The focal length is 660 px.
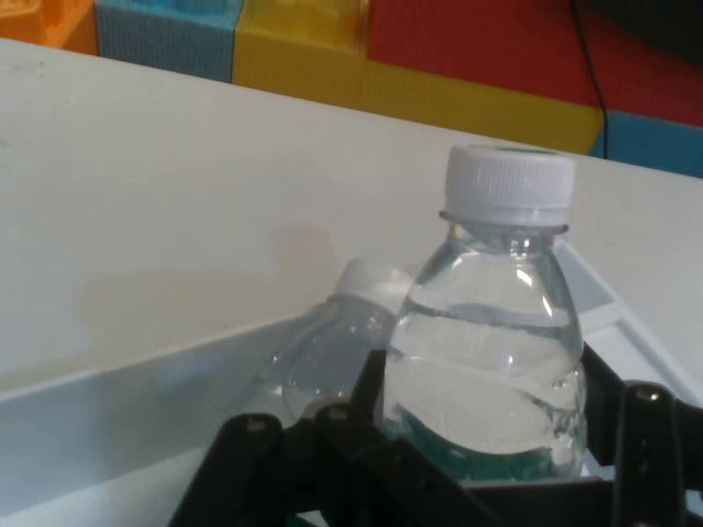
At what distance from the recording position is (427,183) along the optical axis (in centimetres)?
46.3

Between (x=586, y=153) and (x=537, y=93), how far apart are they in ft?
0.36

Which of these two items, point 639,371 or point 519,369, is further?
point 639,371

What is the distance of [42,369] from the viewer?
0.30m

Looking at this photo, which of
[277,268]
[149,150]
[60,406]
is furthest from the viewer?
[149,150]

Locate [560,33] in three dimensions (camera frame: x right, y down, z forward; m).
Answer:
(0.225, -0.248, 0.727)

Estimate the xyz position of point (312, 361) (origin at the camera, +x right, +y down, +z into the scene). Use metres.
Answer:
(-0.014, 0.034, 0.223)

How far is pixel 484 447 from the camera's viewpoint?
0.15 metres

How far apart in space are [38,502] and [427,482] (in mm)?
215

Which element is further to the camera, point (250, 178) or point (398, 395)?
point (250, 178)

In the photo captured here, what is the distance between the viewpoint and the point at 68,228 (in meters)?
0.36

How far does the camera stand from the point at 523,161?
0.480ft

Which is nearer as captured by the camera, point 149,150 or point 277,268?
point 277,268

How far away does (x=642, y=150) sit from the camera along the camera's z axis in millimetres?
829

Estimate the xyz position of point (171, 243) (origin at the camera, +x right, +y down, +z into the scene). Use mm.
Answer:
(-102, -11, 374)

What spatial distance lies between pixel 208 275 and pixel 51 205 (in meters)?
0.10

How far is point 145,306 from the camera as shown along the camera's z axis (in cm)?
34.1

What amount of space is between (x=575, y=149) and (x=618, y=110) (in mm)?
68

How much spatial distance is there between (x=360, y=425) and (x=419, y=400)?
0.03 m

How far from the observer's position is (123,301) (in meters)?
0.34

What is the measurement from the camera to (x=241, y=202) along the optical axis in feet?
1.34

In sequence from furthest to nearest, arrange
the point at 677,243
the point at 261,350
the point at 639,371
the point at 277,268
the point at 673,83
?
the point at 673,83, the point at 677,243, the point at 277,268, the point at 639,371, the point at 261,350

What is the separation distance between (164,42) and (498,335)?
0.68 metres
